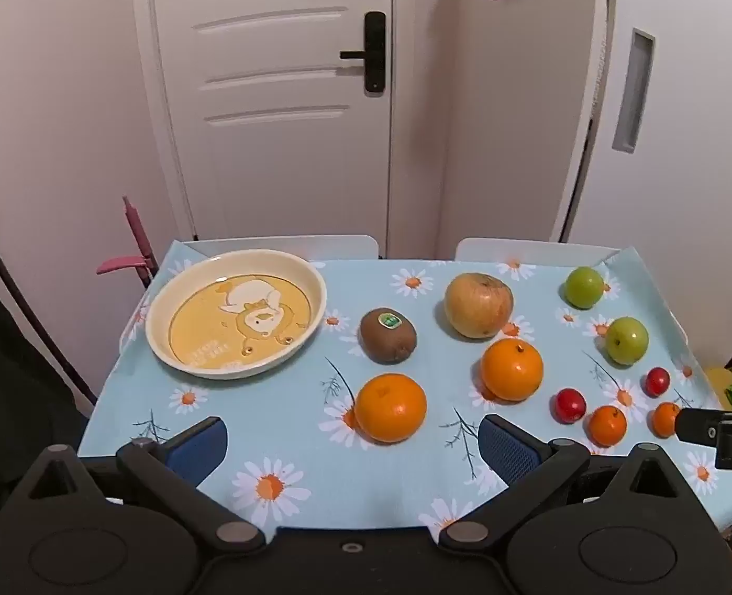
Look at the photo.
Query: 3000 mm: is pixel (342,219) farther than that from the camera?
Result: Nope
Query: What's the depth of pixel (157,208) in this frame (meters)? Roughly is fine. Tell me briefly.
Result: The camera sees pixel (157,208) at a depth of 1.27 m.
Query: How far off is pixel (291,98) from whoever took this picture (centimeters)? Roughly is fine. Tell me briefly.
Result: In this image, the depth of pixel (291,98) is roughly 117 cm.
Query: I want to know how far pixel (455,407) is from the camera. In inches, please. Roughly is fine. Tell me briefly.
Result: The distance from the camera to pixel (455,407) is 14 in.
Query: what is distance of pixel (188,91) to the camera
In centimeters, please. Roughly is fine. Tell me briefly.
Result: The estimated depth of pixel (188,91) from the camera is 111 cm.
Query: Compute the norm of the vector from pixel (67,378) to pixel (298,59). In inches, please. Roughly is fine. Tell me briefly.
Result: The 3D distance between pixel (67,378) and pixel (298,59) comes to 45 in.
